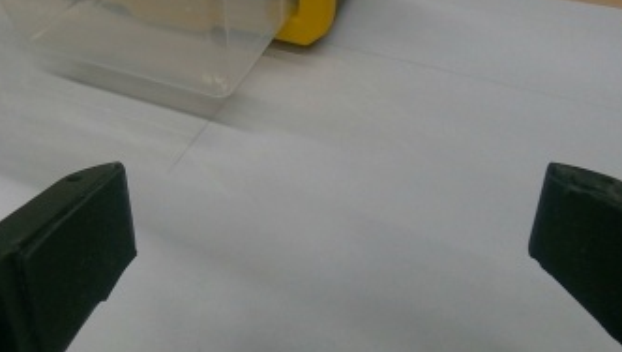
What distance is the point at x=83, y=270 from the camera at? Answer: 69 mm
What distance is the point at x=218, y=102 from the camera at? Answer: 210 mm
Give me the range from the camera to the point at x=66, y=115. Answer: 196 mm
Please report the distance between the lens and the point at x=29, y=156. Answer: 177 mm
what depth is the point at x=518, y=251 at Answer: 163 mm
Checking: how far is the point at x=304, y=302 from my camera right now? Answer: 142 mm
